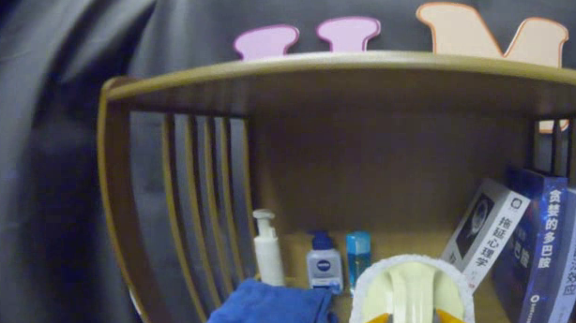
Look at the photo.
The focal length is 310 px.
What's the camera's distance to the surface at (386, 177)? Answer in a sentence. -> The surface at (386, 177) is at a depth of 0.529 metres.
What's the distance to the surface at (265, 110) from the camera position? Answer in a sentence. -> The z-distance from the camera to the surface at (265, 110) is 0.468 metres.
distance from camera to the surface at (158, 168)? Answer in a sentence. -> The surface at (158, 168) sits 0.669 metres from the camera.
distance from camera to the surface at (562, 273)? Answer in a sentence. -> The camera's distance to the surface at (562, 273) comes out to 0.233 metres.
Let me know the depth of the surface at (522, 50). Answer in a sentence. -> The z-distance from the camera to the surface at (522, 50) is 0.442 metres.
